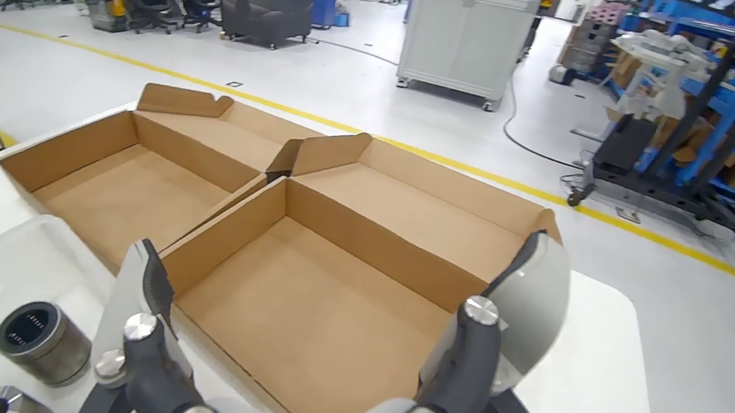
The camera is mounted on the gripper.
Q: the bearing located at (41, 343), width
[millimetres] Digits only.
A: 52
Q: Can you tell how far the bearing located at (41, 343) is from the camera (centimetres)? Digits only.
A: 23.4
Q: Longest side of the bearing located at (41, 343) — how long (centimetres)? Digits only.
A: 8.1
